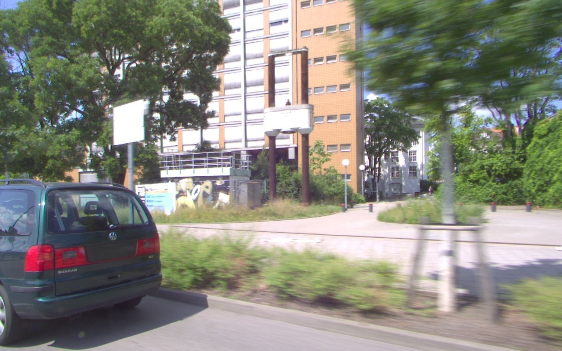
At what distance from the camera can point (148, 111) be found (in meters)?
6.89

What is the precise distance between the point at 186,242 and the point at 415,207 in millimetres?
10954

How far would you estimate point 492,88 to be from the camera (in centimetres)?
394

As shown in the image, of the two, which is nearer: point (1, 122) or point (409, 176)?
point (1, 122)

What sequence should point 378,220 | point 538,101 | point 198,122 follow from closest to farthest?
point 538,101, point 378,220, point 198,122

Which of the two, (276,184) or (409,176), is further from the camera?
(409,176)

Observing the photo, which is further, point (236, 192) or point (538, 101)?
point (236, 192)

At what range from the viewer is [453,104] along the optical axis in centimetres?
422

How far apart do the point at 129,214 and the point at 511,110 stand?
191 inches

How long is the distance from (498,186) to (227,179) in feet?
81.1

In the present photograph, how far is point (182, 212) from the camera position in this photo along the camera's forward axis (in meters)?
17.6

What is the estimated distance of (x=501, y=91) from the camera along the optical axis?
4.00m

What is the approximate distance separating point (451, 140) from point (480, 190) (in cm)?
3189

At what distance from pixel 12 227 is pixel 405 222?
13.4 m

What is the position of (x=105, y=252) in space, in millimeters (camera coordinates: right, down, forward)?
(-1761, 740, 3450)

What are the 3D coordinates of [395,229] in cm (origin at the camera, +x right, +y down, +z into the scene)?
(407, 185, 1289)

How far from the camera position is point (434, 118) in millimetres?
4811

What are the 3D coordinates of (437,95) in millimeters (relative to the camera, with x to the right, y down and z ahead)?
(1898, -926, 4499)

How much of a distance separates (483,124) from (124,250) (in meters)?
43.1

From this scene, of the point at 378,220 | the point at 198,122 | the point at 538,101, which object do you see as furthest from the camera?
the point at 198,122

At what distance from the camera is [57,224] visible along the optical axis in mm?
3242

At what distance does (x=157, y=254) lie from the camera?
4065mm

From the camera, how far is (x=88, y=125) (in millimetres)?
24217
